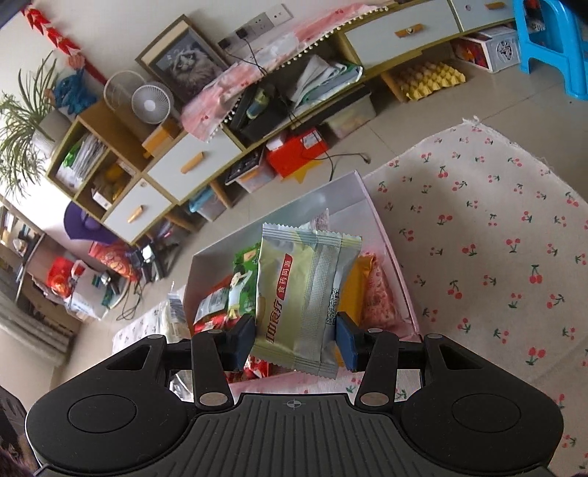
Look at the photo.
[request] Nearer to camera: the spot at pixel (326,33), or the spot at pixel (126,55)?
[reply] The spot at pixel (326,33).
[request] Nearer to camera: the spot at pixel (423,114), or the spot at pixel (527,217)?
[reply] The spot at pixel (527,217).
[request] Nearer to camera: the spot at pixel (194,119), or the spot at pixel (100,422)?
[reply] The spot at pixel (100,422).
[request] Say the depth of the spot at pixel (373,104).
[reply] 99 centimeters.
